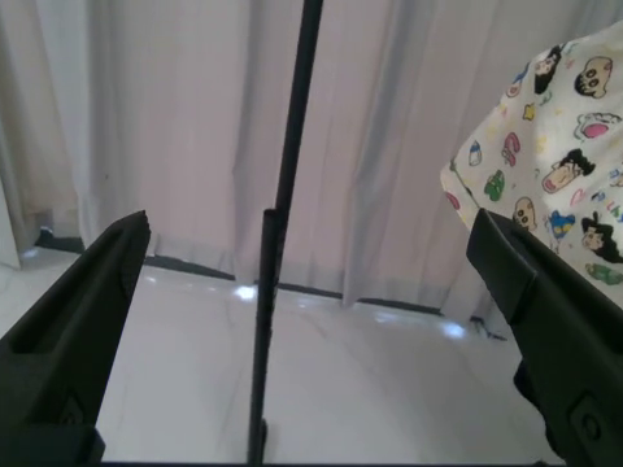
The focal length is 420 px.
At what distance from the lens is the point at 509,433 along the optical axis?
1.191 meters

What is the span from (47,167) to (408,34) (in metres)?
1.258

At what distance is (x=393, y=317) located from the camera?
4.998 feet

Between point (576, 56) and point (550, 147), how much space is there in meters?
0.115

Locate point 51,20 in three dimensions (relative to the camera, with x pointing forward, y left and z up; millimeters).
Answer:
(1107, 727, 599)

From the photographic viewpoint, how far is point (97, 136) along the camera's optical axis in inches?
50.22

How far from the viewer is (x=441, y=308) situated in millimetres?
1553

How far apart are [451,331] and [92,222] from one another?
1.312m

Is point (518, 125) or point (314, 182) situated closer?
point (518, 125)

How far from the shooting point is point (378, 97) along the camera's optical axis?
1.227m

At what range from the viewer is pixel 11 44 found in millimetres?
1178

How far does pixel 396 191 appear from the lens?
139.6 centimetres

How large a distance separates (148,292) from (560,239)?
1.254 metres

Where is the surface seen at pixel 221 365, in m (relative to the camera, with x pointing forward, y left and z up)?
(1.232, 0.270, -0.396)

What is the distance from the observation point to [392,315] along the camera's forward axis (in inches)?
60.15

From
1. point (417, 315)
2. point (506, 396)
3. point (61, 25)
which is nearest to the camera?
point (61, 25)

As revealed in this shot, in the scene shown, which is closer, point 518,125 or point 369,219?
point 518,125

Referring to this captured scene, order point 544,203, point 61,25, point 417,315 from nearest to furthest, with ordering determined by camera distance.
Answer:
point 544,203
point 61,25
point 417,315

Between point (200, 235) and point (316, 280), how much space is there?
18.11 inches

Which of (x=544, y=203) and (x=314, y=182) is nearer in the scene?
(x=544, y=203)

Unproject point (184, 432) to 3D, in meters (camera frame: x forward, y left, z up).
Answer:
(1.029, 0.320, -0.506)

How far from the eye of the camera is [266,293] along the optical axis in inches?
23.34

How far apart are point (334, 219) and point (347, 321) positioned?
0.354m
